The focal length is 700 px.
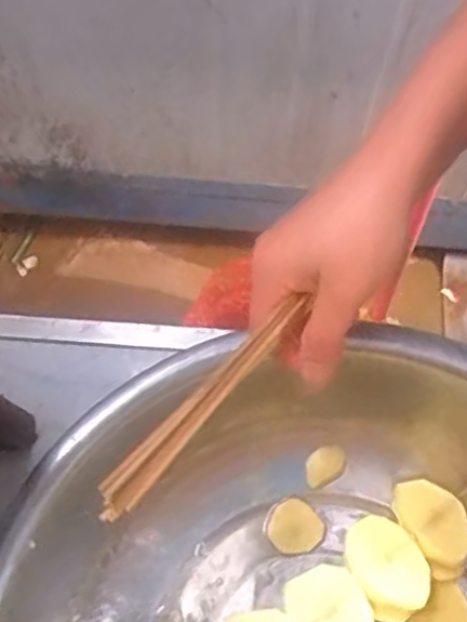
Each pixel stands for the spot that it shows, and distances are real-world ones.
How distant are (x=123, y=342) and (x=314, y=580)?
235 millimetres

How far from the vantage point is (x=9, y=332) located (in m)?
0.564

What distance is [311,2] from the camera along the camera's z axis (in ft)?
2.419

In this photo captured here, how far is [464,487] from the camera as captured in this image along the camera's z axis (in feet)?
1.564

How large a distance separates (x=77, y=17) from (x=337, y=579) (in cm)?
63.5

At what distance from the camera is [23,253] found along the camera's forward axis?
1.256 metres

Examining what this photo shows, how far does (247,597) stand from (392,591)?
103 millimetres

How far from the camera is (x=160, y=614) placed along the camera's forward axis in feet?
1.532

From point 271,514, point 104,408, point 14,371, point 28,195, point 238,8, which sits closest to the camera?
point 104,408

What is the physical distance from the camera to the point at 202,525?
0.483 metres

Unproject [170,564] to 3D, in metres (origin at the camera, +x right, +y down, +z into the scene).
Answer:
(-0.043, 0.171, 0.476)

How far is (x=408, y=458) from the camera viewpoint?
48.7 centimetres

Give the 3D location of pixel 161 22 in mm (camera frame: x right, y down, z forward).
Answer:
(-79, -318, 779)

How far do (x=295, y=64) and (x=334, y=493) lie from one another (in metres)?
0.535

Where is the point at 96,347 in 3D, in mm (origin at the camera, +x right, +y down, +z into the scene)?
(-107, 29, 555)

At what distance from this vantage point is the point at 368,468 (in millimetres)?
487

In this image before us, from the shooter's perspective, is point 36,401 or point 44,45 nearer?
point 36,401

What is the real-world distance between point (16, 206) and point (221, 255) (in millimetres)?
351

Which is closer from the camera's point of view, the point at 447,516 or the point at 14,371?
the point at 447,516

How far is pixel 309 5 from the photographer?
0.742 m

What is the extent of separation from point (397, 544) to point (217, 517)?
0.122 m

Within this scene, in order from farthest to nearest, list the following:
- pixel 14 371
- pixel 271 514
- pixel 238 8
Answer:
pixel 238 8 → pixel 14 371 → pixel 271 514

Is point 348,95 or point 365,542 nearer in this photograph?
point 365,542
